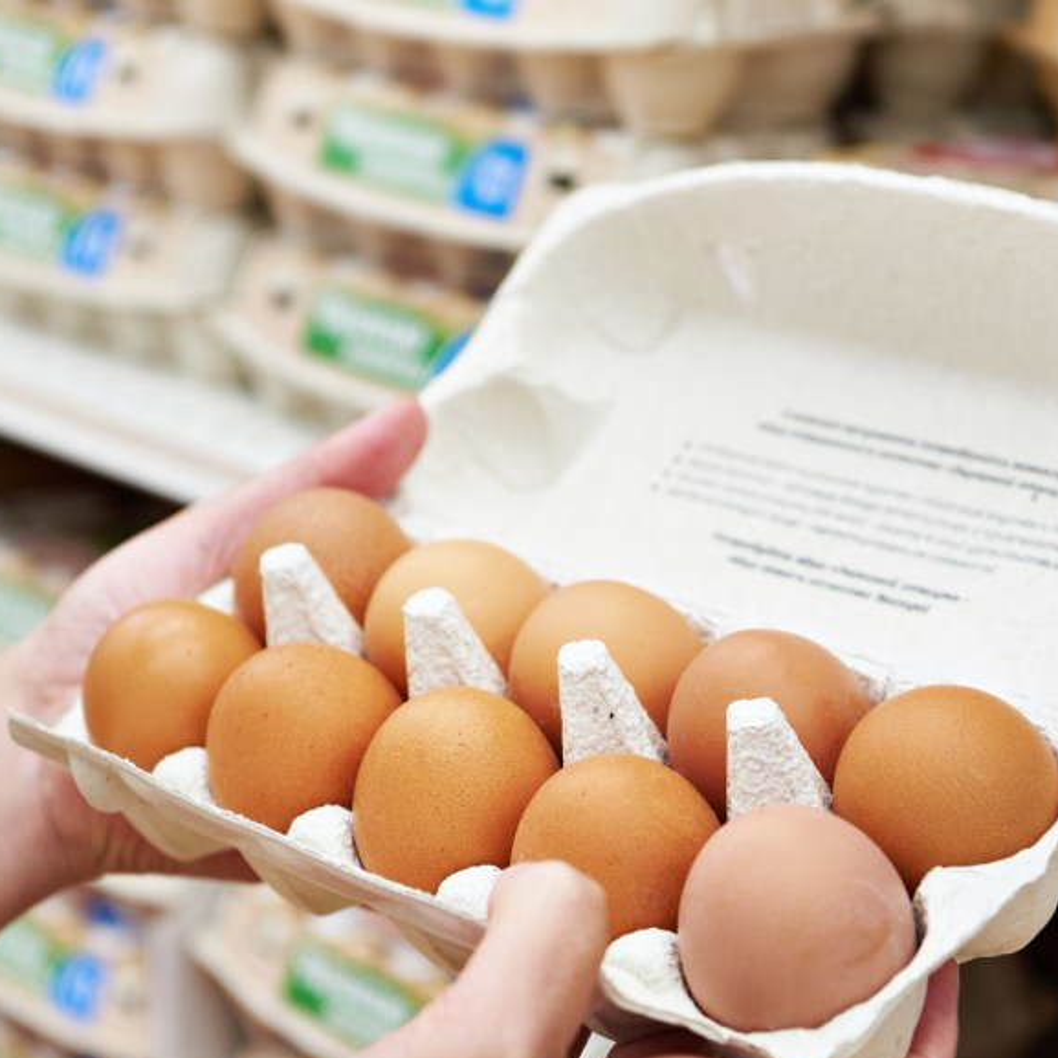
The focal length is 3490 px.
Query: In this picture, how far from the camera is the cardboard egg carton at x=818, y=506?
[a] 47.5 cm [b] 75.1 cm
Result: [b] 75.1 cm
Query: Let's figure out how wide the brown egg at x=791, y=921 is.
[a] 8.6 cm [b] 17.6 cm [c] 4.2 cm [d] 36.0 cm
Result: [c] 4.2 cm
Query: Depth estimate for the egg at x=947, y=780, please.
[a] 119.8 cm [b] 64.7 cm
Result: [b] 64.7 cm
